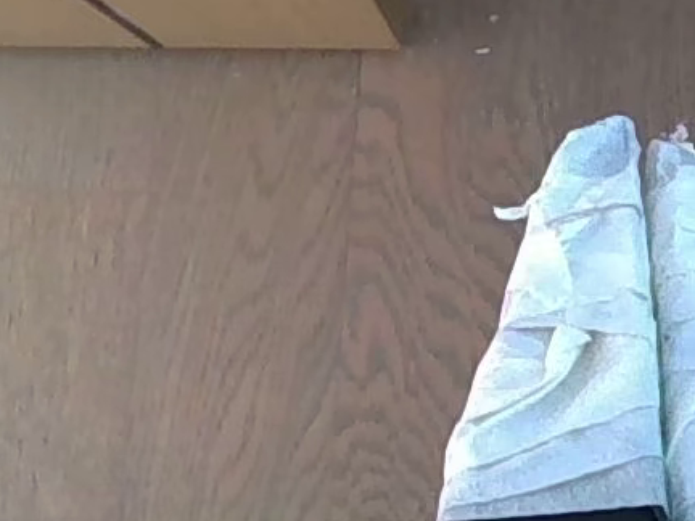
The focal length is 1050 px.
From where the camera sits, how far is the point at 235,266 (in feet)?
2.240

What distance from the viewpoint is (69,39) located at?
2.230ft

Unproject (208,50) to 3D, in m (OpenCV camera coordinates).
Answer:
(-0.087, -0.137, 0.697)

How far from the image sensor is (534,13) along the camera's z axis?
2.170ft

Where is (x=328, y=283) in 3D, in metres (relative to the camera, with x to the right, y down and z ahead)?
(-0.009, 0.014, 0.671)

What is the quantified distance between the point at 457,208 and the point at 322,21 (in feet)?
0.469

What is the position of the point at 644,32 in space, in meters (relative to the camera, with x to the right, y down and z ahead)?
(0.191, -0.147, 0.647)

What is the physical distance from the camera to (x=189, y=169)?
0.694 metres

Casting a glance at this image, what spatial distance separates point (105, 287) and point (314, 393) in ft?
0.491

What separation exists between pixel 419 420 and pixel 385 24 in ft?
0.791

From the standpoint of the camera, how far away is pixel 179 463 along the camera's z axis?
0.679 m

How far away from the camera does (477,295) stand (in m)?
0.653

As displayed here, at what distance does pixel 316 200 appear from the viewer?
2.220ft

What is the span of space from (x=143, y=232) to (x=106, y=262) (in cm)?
3.0

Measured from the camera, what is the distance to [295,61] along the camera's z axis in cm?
68.7

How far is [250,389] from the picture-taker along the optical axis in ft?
2.211
